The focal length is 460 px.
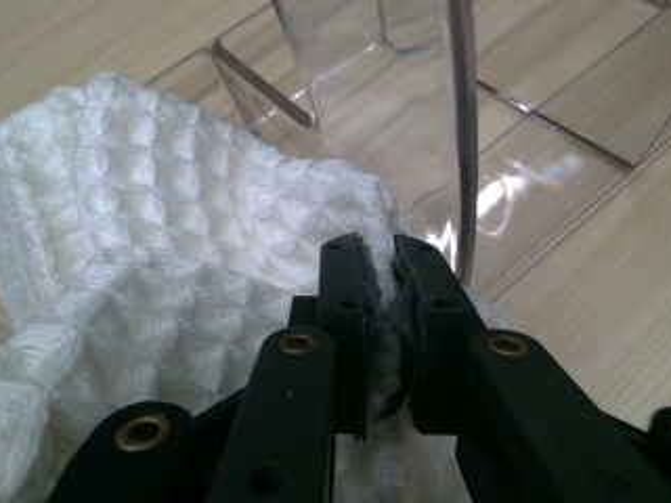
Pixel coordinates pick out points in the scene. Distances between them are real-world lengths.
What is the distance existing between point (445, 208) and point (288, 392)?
0.113 meters

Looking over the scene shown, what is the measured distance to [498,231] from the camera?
150 mm

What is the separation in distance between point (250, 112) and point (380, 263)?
0.131 m

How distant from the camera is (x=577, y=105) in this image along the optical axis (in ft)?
0.551

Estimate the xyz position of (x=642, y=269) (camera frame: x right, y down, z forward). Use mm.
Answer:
(91, 5, 134)

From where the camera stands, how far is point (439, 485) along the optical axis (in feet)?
0.307

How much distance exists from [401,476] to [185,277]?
2.53 inches

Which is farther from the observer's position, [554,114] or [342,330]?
[554,114]

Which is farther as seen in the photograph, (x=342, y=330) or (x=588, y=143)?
(x=588, y=143)

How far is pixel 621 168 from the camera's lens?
0.151 m

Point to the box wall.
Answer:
(462, 135)

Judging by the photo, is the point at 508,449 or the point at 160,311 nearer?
the point at 508,449

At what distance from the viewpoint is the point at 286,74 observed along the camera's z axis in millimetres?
213

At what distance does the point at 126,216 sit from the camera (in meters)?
0.118

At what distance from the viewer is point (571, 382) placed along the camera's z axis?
62 mm

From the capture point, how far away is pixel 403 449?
91mm

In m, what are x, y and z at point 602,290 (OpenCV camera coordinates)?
(0.079, 0.011, 0.133)

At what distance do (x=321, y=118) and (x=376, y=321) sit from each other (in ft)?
0.411
